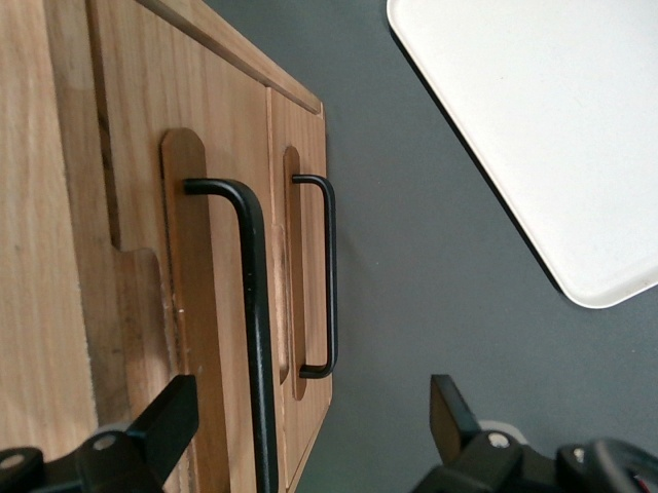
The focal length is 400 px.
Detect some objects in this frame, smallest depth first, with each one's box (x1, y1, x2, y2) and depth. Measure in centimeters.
wooden cabinet: [0, 0, 331, 493], 13.3 cm
white tray: [388, 0, 658, 308], 37.6 cm

